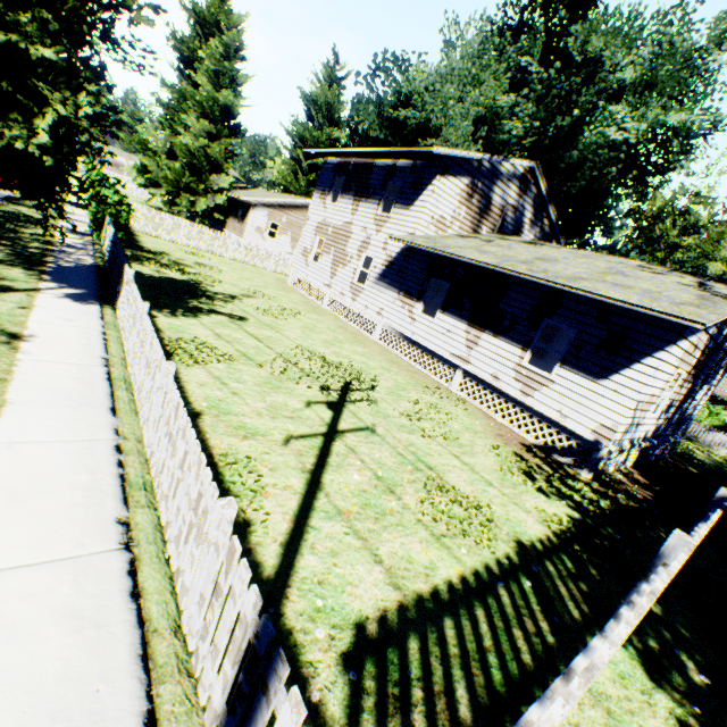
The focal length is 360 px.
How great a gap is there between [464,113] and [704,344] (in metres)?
26.2

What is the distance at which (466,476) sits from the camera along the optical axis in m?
7.50

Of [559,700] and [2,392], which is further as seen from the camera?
[2,392]

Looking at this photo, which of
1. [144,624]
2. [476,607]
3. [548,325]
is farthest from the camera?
[548,325]

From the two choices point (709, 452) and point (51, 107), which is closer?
point (51, 107)

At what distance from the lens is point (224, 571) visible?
2.51m

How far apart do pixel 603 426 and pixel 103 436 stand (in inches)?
431

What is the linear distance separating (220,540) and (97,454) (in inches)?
109

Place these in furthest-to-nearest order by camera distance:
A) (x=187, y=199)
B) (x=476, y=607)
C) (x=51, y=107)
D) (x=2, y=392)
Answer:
(x=187, y=199)
(x=51, y=107)
(x=2, y=392)
(x=476, y=607)

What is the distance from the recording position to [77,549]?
10.6 ft

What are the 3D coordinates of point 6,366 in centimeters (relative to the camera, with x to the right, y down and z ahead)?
(-519, 4, 528)

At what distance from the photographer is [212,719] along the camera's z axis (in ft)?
7.87

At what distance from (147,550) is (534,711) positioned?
11.0ft

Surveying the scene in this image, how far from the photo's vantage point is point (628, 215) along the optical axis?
126 feet

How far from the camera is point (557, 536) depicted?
6.57 m

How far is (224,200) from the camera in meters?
35.4

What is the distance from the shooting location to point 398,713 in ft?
9.91

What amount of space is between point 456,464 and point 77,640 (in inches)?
261

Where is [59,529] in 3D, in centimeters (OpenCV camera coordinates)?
(-279, 153, 334)

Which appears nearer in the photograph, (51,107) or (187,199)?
(51,107)

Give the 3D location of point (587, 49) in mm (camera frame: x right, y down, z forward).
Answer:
(17108, -23951, 27719)

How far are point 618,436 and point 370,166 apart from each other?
16309 mm

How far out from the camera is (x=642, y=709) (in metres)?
3.89
